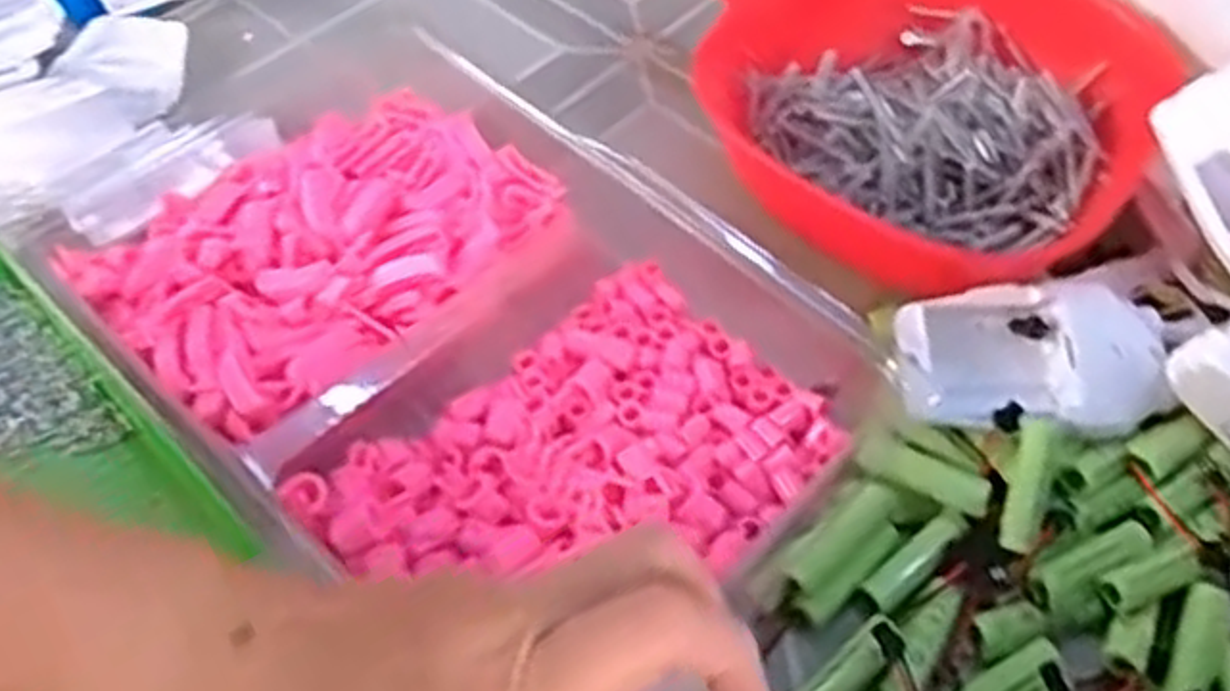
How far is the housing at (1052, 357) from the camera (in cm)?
47.3
